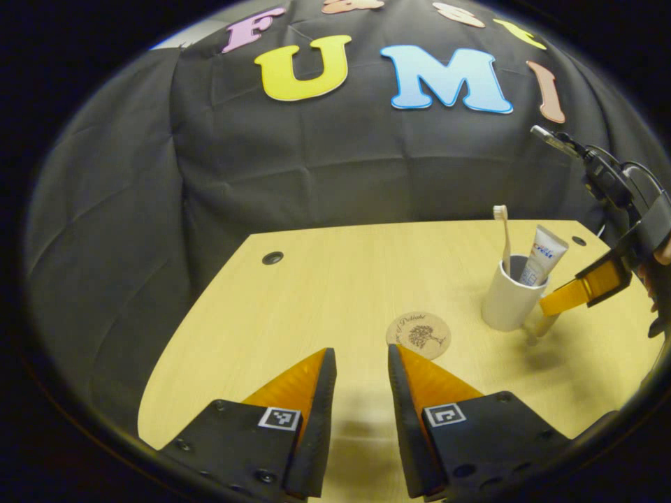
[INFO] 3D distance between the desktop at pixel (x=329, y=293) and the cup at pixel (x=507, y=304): 32.7 cm.
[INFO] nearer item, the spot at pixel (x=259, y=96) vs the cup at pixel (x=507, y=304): The cup at pixel (x=507, y=304).
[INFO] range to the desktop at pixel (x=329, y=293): 44.2 cm.
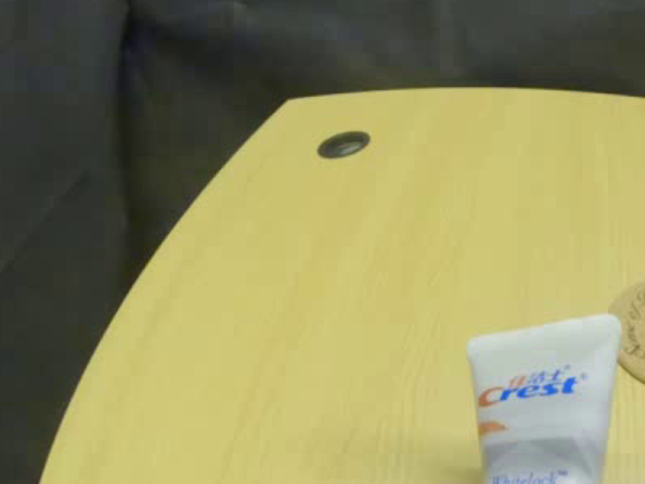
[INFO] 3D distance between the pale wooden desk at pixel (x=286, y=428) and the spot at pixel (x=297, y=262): 19.6 cm.
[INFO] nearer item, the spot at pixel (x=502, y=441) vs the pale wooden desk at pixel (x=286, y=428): The spot at pixel (x=502, y=441).
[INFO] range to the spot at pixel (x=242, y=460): 35.6 cm.
